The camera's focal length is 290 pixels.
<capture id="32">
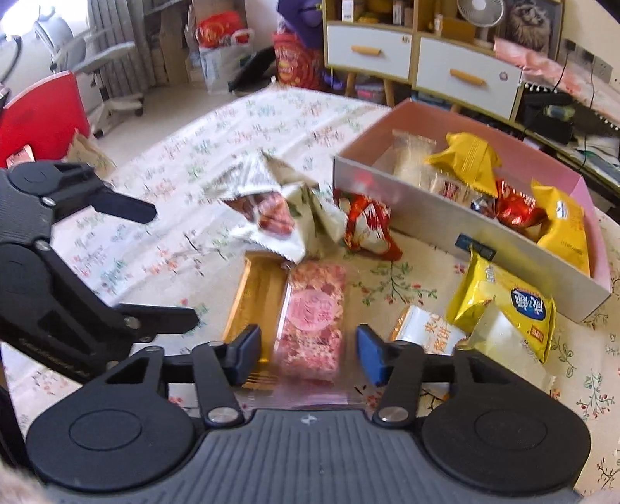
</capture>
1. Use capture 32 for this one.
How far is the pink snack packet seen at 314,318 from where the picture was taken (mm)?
About 153 millimetres
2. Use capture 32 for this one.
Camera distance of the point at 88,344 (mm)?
About 88 millimetres
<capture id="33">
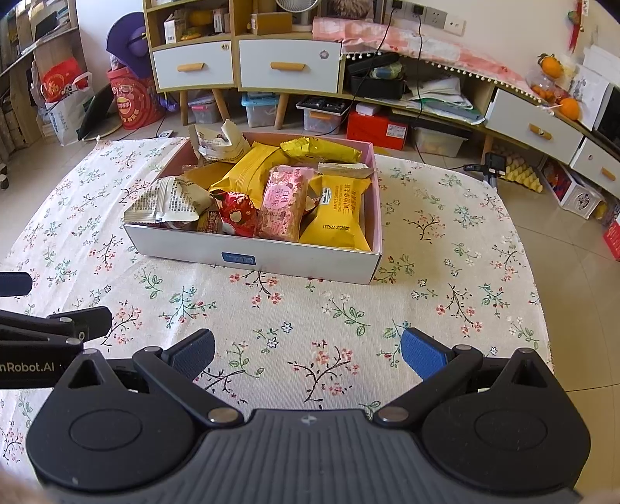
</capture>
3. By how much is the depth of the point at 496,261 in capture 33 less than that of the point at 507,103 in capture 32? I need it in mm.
371 millimetres
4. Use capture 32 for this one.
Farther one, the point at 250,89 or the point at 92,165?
The point at 250,89
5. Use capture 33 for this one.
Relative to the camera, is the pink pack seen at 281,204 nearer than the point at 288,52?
Yes
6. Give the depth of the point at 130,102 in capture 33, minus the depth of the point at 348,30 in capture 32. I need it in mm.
201 millimetres
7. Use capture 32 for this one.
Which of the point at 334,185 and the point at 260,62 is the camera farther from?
The point at 260,62
